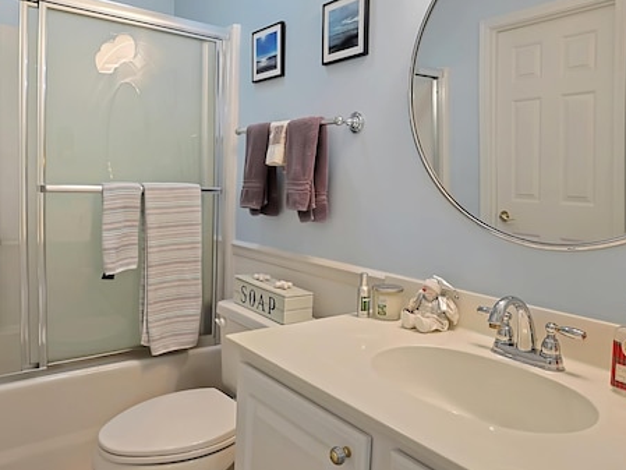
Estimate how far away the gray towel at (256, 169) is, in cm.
184.8
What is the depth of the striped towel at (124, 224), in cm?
182.5
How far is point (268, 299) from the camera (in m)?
1.613
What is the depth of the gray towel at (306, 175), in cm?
160.9
